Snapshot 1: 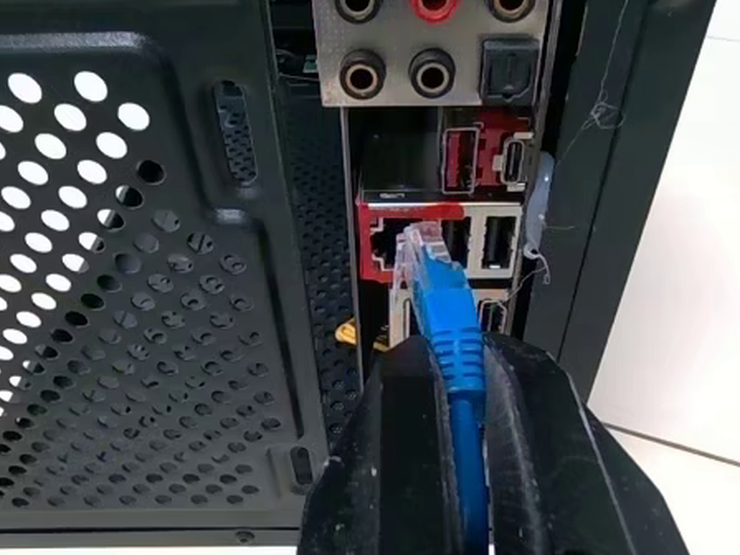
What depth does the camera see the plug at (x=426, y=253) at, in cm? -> about 11.9cm
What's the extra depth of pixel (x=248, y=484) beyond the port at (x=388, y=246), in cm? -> about 5.5cm
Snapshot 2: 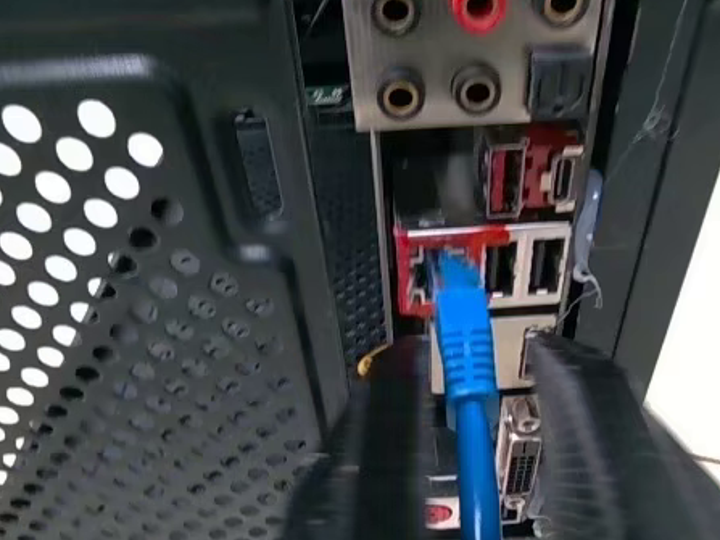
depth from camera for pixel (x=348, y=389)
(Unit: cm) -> about 13.7cm
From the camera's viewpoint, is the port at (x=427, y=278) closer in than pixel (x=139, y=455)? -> yes
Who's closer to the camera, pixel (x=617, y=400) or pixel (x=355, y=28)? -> pixel (x=617, y=400)
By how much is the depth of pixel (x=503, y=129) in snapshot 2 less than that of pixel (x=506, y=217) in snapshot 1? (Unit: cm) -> 2.6cm
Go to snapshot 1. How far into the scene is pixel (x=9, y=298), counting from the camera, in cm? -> about 13.8cm
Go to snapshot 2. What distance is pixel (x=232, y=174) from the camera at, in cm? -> about 10.7cm
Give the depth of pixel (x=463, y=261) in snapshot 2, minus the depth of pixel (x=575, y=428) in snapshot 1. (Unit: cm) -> 4.8cm
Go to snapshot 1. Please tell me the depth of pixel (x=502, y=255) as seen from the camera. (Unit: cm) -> about 13.6cm
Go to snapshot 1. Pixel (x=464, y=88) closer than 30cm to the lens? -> yes
